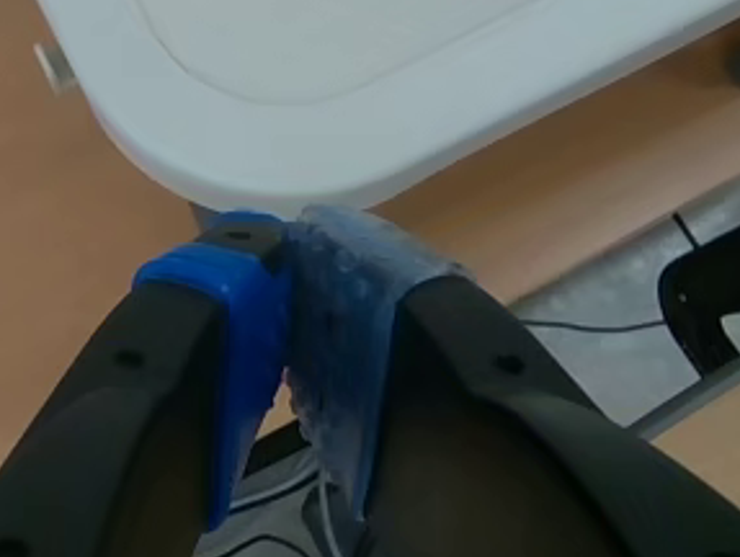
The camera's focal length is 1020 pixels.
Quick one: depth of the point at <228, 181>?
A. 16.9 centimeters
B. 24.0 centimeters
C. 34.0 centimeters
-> B. 24.0 centimeters
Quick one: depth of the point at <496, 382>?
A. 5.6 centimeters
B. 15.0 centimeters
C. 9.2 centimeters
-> C. 9.2 centimeters
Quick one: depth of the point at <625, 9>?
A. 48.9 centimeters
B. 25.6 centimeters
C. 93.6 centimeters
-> B. 25.6 centimeters
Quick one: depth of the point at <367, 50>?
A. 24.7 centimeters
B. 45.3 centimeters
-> A. 24.7 centimeters
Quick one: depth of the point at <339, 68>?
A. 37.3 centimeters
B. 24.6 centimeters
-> B. 24.6 centimeters
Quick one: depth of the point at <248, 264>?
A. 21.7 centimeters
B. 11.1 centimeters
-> B. 11.1 centimeters
